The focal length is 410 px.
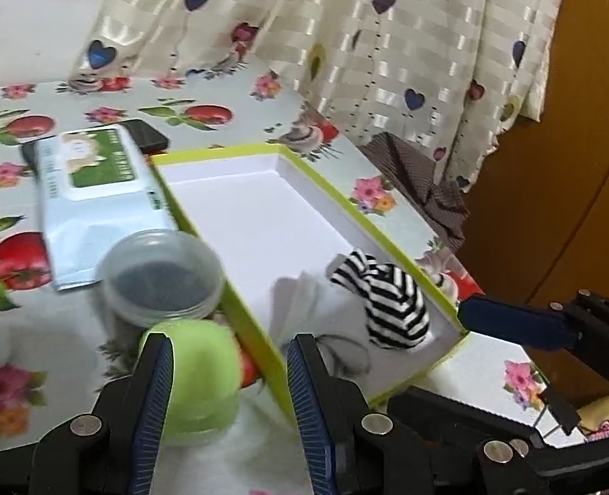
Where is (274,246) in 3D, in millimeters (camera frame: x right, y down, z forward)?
(-26, -1, 359)

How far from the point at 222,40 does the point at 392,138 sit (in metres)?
0.372

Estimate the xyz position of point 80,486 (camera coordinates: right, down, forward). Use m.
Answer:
(-0.037, 0.043, 0.055)

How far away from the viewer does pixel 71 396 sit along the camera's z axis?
0.202 metres

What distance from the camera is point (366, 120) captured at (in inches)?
35.16

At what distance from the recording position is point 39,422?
182 millimetres

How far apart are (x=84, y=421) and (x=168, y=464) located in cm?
14.9

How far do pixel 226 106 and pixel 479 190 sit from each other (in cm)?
75.2

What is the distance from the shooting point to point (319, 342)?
0.788 feet

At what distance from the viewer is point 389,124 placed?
2.935 feet

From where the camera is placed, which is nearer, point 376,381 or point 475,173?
point 376,381

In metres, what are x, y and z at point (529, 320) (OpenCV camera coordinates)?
(0.105, 0.033, 0.168)

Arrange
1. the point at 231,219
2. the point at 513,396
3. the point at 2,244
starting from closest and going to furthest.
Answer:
the point at 2,244 → the point at 513,396 → the point at 231,219

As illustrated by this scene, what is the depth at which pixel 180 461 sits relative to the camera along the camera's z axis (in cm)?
19.7

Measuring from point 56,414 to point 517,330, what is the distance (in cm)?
24.5

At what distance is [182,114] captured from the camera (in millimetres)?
528

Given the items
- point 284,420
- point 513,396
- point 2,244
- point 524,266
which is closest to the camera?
point 284,420

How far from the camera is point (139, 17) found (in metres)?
0.501

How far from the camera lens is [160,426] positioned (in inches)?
3.60

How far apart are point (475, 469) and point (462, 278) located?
0.335m

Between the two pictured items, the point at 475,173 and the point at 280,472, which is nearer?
the point at 280,472

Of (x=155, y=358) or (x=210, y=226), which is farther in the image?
(x=210, y=226)

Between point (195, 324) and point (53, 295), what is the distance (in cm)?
13.1
